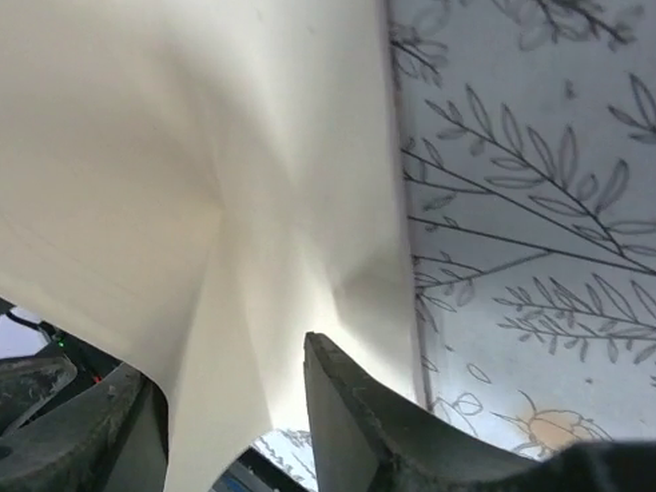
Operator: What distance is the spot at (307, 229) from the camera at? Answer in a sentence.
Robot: That's 143 mm.
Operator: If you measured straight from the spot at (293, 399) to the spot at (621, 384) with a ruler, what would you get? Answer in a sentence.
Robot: It comes to 108 mm.
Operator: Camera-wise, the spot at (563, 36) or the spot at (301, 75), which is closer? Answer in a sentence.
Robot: The closer one is the spot at (563, 36).
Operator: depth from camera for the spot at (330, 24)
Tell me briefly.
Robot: 103 mm, roughly.
